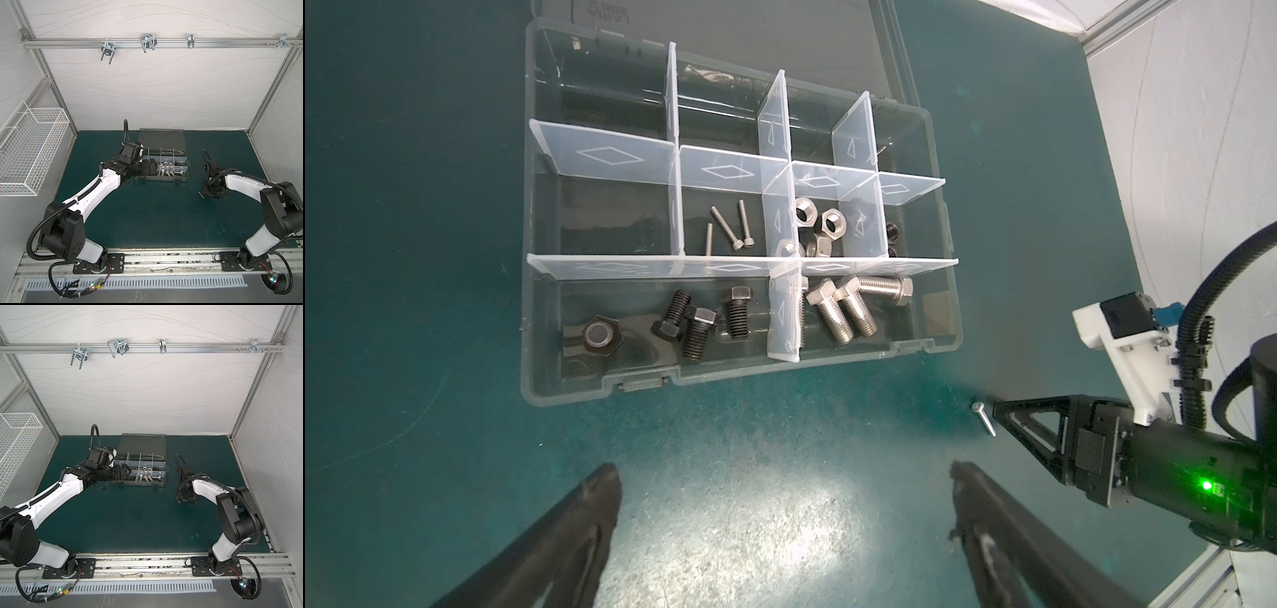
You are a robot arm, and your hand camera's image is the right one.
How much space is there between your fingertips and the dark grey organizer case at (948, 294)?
9.6 in.
